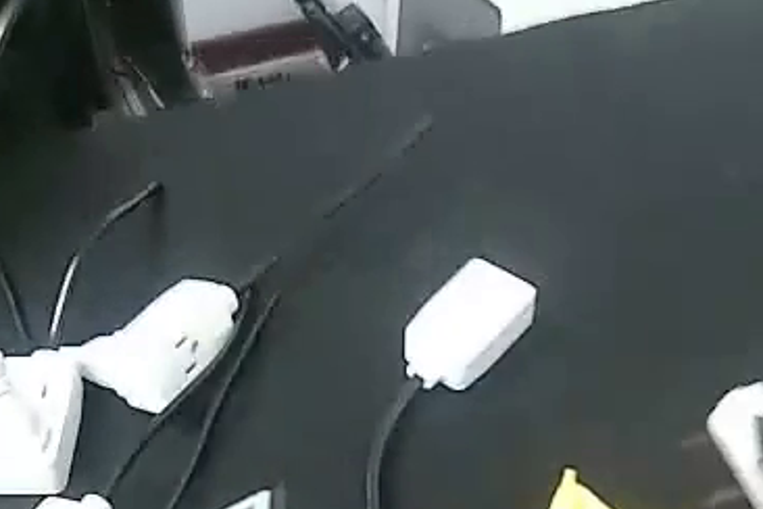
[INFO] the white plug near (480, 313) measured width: 0.031 m
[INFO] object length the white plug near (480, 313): 0.051 m
